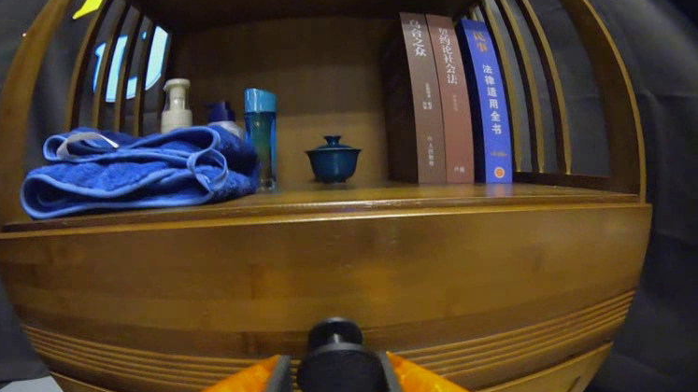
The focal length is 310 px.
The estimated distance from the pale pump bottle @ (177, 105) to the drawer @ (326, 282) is 14 in.
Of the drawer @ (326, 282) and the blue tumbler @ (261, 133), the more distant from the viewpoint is the blue tumbler.
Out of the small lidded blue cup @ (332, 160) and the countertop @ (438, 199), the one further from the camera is the small lidded blue cup.
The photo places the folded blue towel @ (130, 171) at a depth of 6 in.
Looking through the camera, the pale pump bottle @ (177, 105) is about 14 in away.
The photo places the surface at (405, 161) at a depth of 16 in.
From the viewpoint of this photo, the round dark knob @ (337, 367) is 4 in away.
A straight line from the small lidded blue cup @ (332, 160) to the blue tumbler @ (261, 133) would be 4 in long.
